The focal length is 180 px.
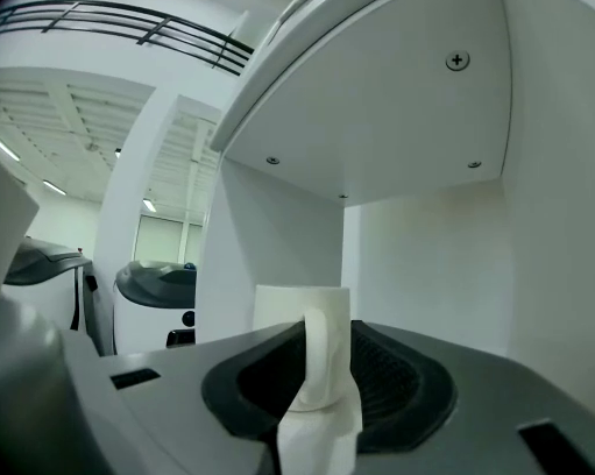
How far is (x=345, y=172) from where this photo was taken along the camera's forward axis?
0.649ft

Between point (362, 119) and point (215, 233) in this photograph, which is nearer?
point (362, 119)

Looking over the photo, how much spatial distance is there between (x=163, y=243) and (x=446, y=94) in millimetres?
6116

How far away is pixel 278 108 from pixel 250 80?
1.37 inches

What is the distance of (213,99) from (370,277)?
177.4 cm

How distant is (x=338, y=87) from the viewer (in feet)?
0.310

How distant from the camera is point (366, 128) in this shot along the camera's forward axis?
125 millimetres

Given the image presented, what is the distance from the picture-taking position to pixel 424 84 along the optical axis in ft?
0.233

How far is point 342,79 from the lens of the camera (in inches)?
3.44

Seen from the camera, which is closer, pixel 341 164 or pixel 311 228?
pixel 341 164

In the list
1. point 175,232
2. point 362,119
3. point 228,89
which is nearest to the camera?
point 362,119

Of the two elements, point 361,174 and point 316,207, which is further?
point 316,207

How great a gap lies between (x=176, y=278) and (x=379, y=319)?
0.607 meters

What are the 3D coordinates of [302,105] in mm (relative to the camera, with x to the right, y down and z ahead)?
(0, -99, 115)

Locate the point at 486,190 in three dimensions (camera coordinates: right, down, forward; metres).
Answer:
(0.256, -0.067, 0.156)

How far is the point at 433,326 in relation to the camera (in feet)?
0.648

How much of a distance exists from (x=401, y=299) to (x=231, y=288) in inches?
9.93

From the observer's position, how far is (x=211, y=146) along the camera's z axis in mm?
200

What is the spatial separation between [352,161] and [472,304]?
247 millimetres

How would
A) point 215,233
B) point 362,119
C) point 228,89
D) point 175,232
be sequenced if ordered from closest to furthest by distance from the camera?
point 362,119 → point 215,233 → point 228,89 → point 175,232

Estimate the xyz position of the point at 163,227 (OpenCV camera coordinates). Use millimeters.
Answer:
(-3948, -278, 4686)

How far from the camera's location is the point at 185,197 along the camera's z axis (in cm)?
346.3

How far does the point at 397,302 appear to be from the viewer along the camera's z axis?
0.252 metres
